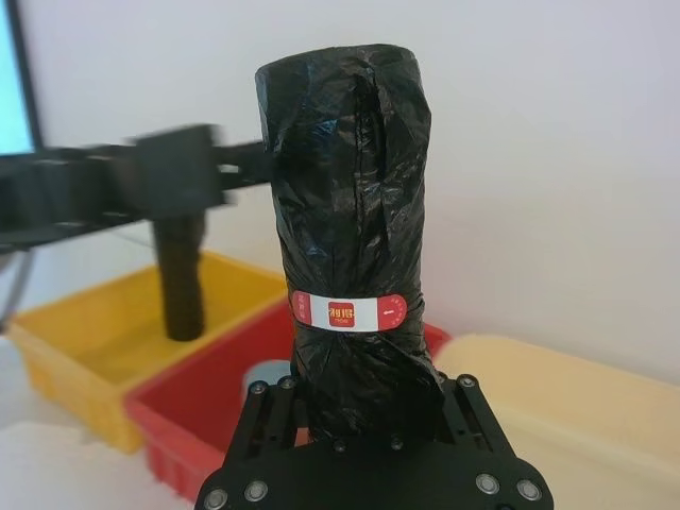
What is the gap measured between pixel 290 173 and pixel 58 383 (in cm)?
35.7

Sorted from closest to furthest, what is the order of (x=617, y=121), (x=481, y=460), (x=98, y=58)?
(x=481, y=460) < (x=617, y=121) < (x=98, y=58)

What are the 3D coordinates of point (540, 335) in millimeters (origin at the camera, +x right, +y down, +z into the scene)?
(199, 78, 407)

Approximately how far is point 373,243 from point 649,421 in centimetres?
34.3

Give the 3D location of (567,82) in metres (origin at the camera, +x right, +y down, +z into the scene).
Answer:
(0.179, -0.135, 0.322)

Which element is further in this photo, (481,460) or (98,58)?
(98,58)

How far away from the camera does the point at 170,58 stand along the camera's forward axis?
0.58 m

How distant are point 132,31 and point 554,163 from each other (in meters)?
0.60

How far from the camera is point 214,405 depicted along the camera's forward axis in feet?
1.15

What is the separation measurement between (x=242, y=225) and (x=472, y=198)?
333 millimetres

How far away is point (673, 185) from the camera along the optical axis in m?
0.31

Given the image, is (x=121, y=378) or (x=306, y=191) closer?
(x=306, y=191)

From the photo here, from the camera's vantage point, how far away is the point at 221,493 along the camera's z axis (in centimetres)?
9.9

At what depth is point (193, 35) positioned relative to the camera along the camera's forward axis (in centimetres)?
54.3

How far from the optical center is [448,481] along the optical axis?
9.9cm

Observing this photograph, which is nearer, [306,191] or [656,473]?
[306,191]

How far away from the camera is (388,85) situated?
99 millimetres

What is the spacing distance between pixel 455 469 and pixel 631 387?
308 millimetres

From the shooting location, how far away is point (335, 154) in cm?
10.3

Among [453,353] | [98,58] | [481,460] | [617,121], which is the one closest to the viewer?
[481,460]

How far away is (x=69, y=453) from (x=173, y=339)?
5.78 inches

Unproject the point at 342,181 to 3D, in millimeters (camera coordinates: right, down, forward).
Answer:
(1, -19, 105)

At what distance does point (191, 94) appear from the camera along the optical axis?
58.2cm
